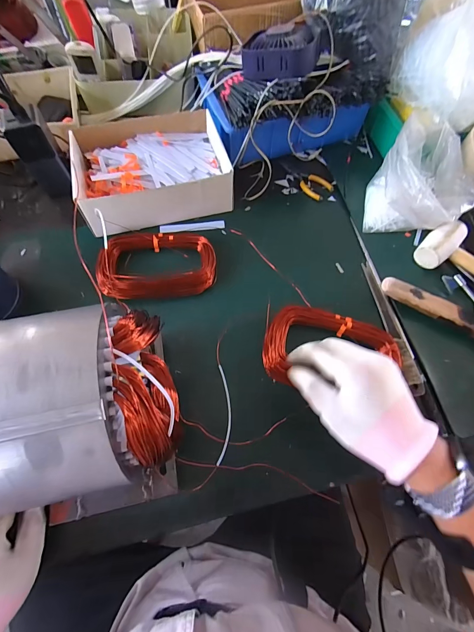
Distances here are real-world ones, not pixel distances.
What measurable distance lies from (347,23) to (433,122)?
0.221 metres

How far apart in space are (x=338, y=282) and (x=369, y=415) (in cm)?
27.4

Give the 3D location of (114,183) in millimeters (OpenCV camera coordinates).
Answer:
(-201, -217, 502)

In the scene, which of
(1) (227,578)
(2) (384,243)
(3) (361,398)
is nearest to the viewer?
(3) (361,398)

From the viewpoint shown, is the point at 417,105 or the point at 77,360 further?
the point at 417,105

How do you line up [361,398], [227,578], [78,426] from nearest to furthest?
[78,426]
[361,398]
[227,578]

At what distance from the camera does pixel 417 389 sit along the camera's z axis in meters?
0.409

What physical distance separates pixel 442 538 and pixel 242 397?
231 mm

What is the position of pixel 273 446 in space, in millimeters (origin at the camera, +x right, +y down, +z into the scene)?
(45, 162, 381)

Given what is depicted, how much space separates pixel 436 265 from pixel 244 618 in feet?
1.659

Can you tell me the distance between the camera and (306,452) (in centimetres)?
37.8

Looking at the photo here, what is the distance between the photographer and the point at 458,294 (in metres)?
0.469

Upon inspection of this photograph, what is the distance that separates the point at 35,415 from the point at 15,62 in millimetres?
842

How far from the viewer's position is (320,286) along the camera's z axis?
47.8cm

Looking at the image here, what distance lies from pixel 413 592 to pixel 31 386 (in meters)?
0.851

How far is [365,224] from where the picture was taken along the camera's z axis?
53.0cm

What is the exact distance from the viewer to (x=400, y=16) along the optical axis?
1.634ft

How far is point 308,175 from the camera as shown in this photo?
58.3 cm

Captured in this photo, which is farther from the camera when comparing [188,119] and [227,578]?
[188,119]

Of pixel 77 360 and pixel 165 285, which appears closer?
pixel 77 360

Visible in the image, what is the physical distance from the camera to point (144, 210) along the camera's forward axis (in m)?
0.506

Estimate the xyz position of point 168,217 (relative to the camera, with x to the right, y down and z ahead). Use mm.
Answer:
(-118, -169, 526)

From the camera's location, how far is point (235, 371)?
41.4 centimetres
